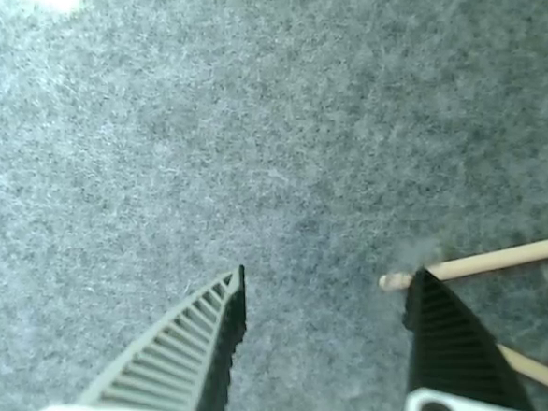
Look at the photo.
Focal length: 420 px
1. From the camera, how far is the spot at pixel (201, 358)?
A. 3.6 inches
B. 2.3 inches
A.
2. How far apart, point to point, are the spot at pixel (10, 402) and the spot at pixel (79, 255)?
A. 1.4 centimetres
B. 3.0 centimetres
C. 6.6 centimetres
C.
